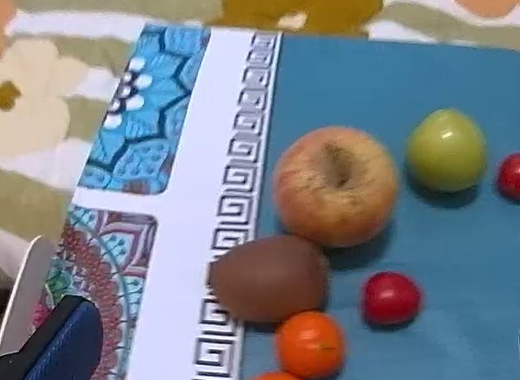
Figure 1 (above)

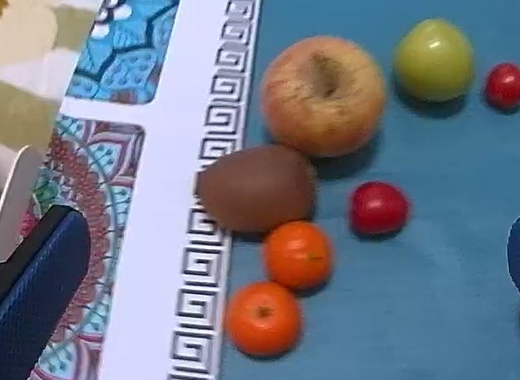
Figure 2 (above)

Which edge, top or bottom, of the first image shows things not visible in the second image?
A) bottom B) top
B
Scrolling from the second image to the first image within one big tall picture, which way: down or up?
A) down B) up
B
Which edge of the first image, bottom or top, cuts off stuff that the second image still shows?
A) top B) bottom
B
